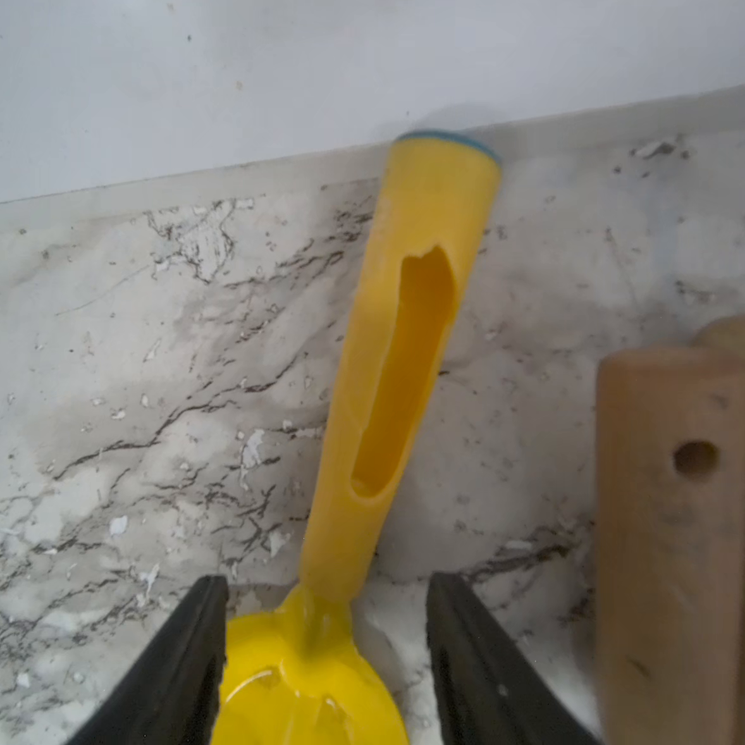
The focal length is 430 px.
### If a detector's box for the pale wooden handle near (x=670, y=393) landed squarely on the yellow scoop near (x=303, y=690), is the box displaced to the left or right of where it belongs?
left

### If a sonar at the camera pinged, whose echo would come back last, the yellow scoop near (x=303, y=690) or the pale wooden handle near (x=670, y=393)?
the yellow scoop

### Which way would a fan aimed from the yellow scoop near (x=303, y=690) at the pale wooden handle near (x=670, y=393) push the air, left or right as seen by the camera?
right

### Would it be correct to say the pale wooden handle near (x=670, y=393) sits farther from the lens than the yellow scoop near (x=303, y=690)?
no

